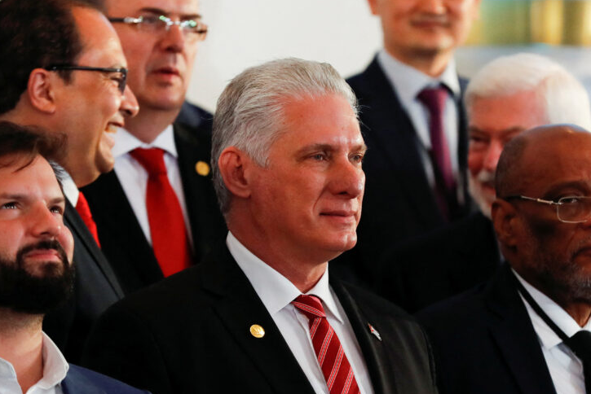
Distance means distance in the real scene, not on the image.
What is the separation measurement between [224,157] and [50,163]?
1.85 feet

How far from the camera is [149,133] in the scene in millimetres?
6934

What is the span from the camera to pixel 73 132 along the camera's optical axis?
594cm

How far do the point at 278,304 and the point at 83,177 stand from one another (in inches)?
47.2

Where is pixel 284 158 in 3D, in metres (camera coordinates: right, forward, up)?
(-0.03, 5.10, 0.09)

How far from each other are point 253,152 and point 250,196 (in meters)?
0.10

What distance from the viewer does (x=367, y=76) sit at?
27.8ft

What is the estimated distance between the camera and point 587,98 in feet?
24.9

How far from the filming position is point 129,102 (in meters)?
6.45

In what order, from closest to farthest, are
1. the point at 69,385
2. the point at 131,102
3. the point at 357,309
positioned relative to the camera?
the point at 69,385
the point at 357,309
the point at 131,102

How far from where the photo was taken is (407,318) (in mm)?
5472

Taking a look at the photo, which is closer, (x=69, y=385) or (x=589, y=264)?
(x=69, y=385)

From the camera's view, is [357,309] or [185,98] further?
[185,98]

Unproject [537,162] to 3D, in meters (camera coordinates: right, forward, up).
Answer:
(0.63, 5.98, 0.09)

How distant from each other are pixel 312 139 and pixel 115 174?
1637 millimetres

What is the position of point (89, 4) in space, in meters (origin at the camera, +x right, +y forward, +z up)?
(-0.56, 6.26, 0.52)

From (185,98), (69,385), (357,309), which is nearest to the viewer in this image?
(69,385)

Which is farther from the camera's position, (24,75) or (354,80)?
(354,80)

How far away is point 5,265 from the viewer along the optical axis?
4.32 m

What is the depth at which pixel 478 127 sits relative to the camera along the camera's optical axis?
24.4ft

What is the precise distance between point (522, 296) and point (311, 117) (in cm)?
102

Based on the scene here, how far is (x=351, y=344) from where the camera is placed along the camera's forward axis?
16.8 feet

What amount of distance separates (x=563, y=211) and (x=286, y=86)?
3.27 ft
